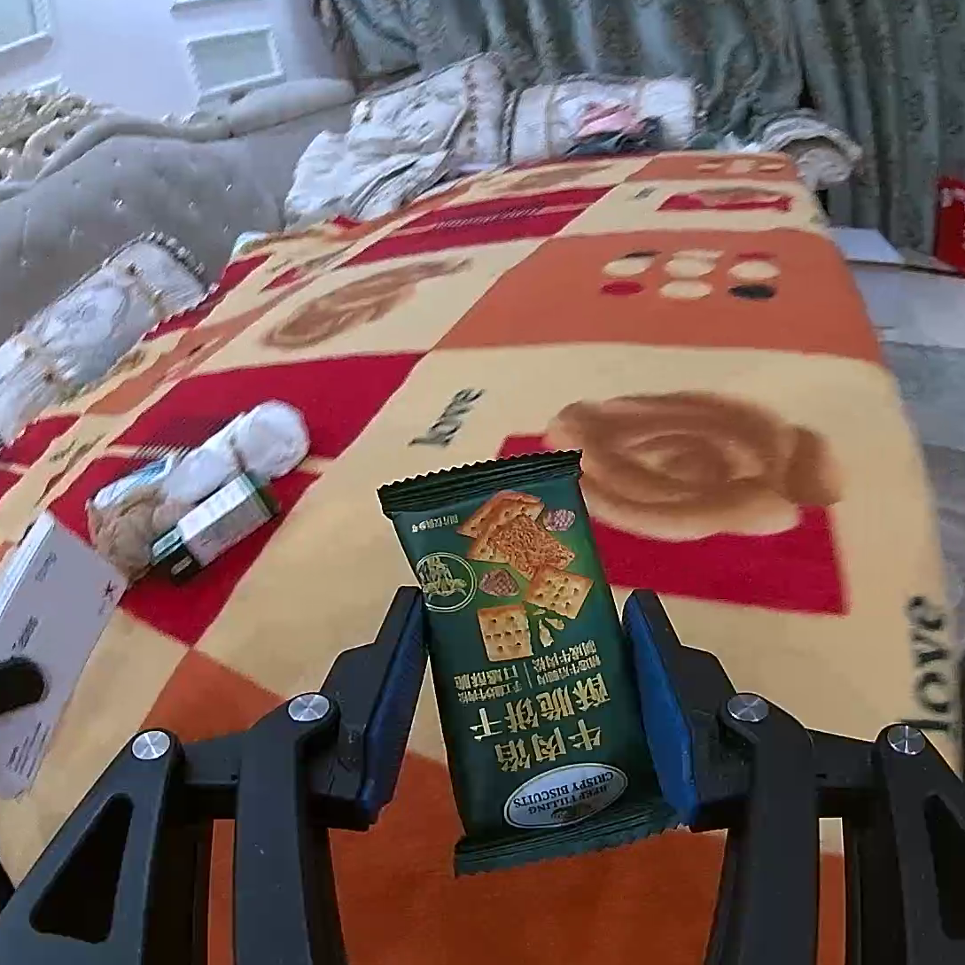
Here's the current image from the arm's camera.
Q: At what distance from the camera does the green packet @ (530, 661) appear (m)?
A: Roughly 0.105 m.
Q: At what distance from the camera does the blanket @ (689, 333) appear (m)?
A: Maybe 0.333 m.
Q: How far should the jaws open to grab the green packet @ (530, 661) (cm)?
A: Probably around 4.1 cm.
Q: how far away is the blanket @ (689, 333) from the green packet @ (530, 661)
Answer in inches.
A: approx 11.1 in
